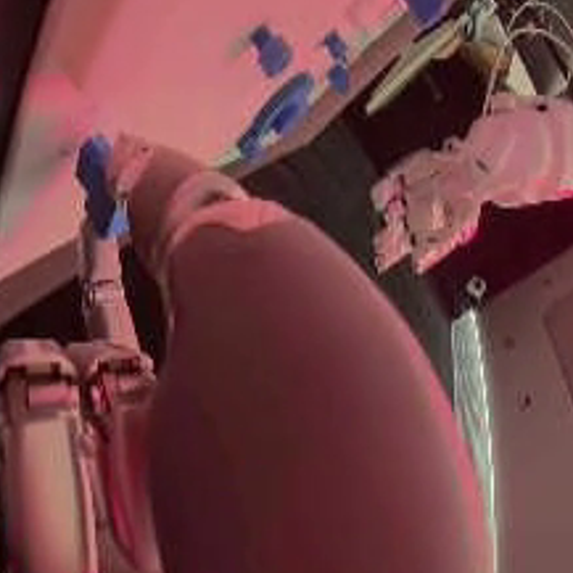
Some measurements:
Checking: how far is the point at (360, 11) from my camera right now? Roughly is fine. Say it as you would aloud.
twenty-three centimetres
The point at (1, 85): less than 3 centimetres from camera?
no
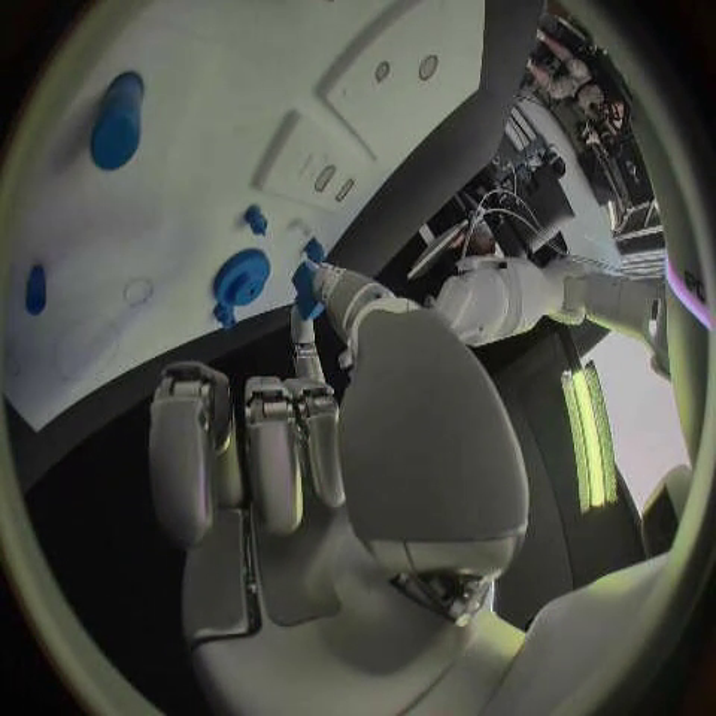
Checking: how far is the point at (209, 294) from my camera right now? Roughly is fine. Say it as you would aloud.
sixteen centimetres
The point at (345, 137): less than 5.5 centimetres from camera?
no
